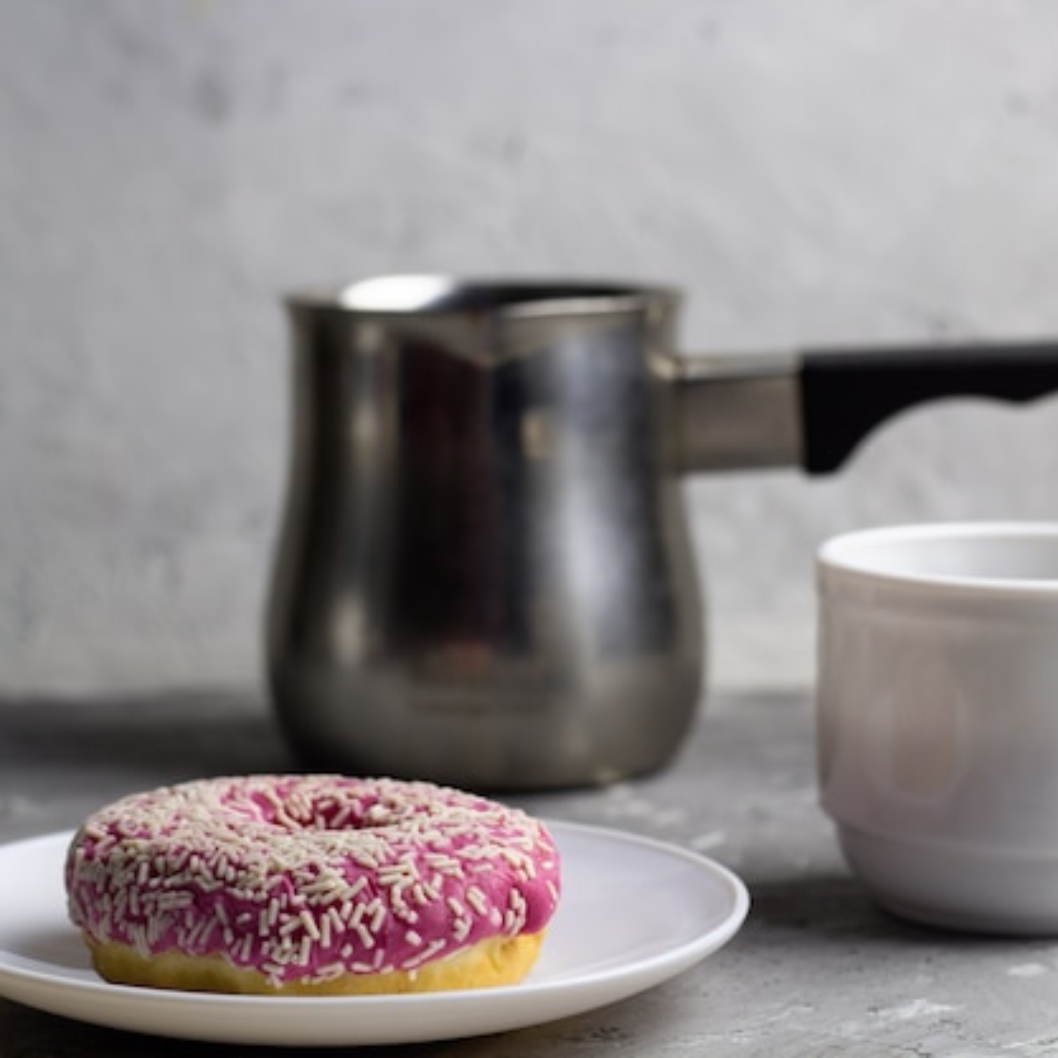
* **foreground pick, the white coffee cup vs the black plastic handle seen at x=1008, y=379:** white coffee cup
* **the stainless steel coffee pot compared to the white ceramic plate, nearer:** white ceramic plate
* **distance from camera to the donut seen at x=310, y=889 (millimeters):** 612
* **the donut seen at x=310, y=889 maximum length (millimeters):** 87
* **the donut seen at x=310, y=889 ↔ the white coffee cup seen at x=1046, y=716 distance (millimeters):** 153
